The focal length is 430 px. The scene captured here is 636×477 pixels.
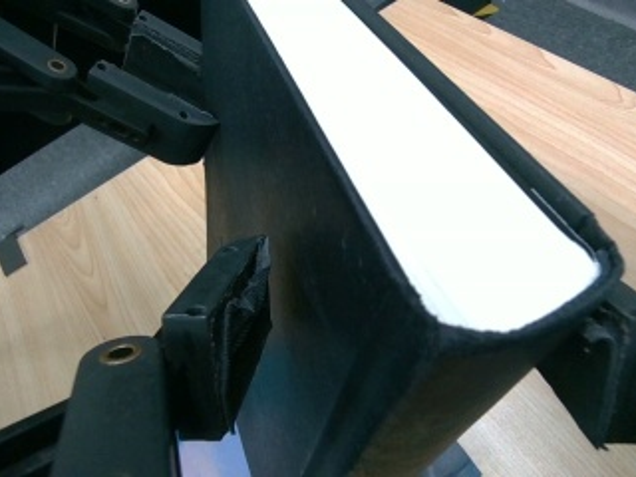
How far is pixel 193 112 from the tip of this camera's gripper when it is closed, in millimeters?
88

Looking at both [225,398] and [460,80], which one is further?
[460,80]

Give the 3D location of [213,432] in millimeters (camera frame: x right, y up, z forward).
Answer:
(-16, -30, 68)

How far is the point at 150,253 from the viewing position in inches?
15.36

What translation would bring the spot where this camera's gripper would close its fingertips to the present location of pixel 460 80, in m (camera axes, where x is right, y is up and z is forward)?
(0.122, 0.163, 0.303)

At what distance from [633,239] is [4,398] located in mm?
481

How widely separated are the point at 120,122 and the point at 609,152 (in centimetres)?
35.7

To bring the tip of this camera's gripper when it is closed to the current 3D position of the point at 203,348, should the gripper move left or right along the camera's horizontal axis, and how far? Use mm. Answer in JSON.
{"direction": "left", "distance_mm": 35}

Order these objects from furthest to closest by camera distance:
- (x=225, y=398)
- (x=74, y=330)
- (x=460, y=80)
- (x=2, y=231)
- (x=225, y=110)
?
(x=2, y=231) → (x=460, y=80) → (x=74, y=330) → (x=225, y=110) → (x=225, y=398)

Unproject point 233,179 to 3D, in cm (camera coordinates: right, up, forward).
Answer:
(-2.9, 2.0, 15.3)

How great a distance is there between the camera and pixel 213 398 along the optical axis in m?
0.066

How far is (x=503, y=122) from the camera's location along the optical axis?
37.4 cm

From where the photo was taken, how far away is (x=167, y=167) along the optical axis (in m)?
0.445

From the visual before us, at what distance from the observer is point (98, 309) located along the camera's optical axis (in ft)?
1.218

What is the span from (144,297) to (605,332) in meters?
0.356

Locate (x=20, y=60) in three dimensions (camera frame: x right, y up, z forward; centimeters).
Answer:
(-8.1, 4.9, 12.4)

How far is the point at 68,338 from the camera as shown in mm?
362

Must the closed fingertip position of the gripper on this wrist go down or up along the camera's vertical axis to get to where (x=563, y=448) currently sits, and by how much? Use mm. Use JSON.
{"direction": "down", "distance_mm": 115}

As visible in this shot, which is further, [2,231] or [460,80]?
[2,231]

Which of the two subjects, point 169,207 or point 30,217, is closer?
point 169,207

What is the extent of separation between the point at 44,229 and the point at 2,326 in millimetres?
98

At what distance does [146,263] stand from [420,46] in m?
0.352

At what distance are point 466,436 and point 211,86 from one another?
9.27 inches

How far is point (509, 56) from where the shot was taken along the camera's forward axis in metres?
0.416

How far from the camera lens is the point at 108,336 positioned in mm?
354

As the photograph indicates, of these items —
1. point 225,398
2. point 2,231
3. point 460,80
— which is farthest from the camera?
point 2,231

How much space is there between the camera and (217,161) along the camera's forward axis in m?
0.171
